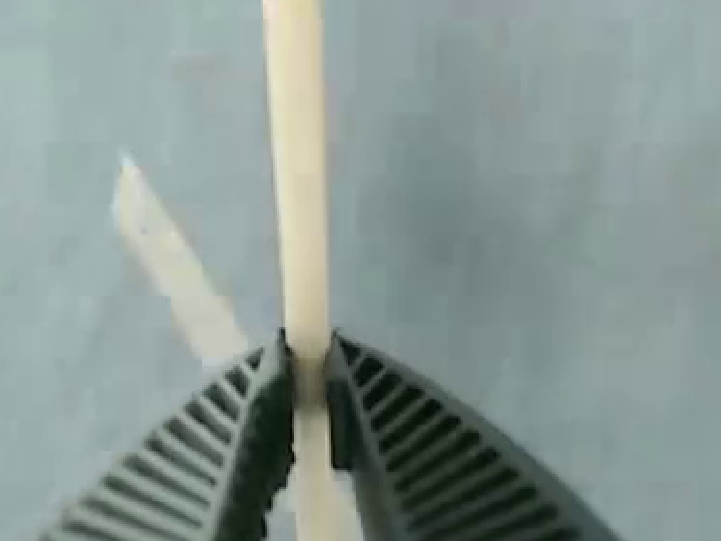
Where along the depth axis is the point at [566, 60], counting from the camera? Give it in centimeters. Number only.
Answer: 32.2
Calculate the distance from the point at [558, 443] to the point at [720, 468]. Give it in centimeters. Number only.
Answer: 5.0
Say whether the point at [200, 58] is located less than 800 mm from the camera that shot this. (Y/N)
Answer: Y
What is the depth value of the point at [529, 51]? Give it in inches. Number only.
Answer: 12.9
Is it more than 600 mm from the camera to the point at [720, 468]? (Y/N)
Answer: N
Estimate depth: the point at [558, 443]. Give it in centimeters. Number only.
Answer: 30.0
